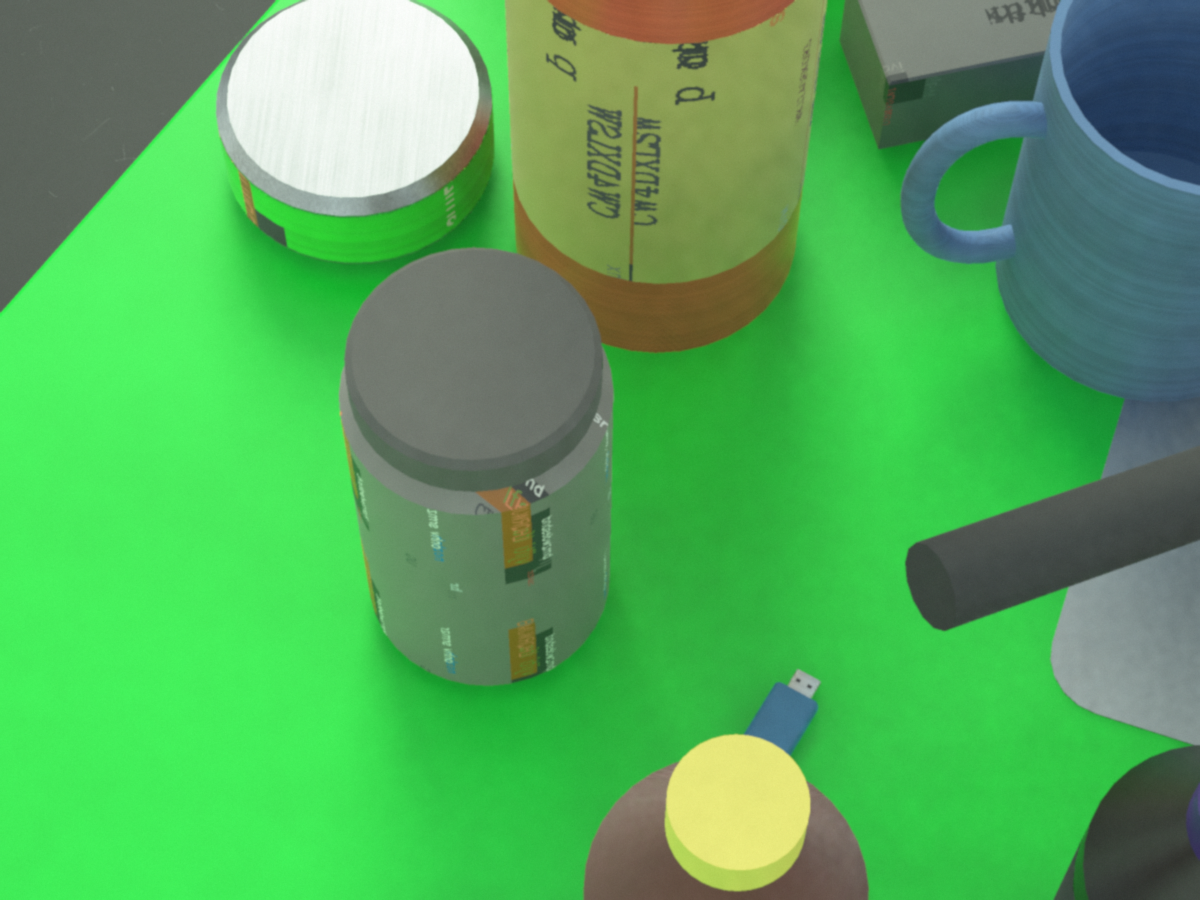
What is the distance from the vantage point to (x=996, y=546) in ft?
2.060

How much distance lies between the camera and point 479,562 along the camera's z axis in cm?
68.9

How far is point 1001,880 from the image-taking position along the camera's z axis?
29.10 inches

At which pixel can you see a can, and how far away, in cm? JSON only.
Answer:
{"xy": [356, 128], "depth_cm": 81.5}

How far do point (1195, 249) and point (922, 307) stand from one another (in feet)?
0.365

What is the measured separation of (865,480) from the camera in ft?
2.619

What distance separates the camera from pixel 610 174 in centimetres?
73.8

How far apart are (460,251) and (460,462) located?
6.0 cm

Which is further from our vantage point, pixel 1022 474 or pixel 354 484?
pixel 1022 474

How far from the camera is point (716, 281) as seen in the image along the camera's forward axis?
0.789 m

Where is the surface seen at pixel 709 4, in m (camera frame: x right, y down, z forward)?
(0.027, -0.111, 0.670)

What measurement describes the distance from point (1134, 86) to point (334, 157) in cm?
24.4

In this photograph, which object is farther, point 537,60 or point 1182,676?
point 1182,676

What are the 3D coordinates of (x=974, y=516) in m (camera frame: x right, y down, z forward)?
(0.111, 0.020, 0.793)

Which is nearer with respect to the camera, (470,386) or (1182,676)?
(470,386)

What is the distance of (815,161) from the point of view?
2.797 ft

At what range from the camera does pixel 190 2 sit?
1.841 m

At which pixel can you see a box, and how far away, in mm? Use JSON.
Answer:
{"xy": [941, 59], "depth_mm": 827}

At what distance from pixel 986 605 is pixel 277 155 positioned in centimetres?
29.0
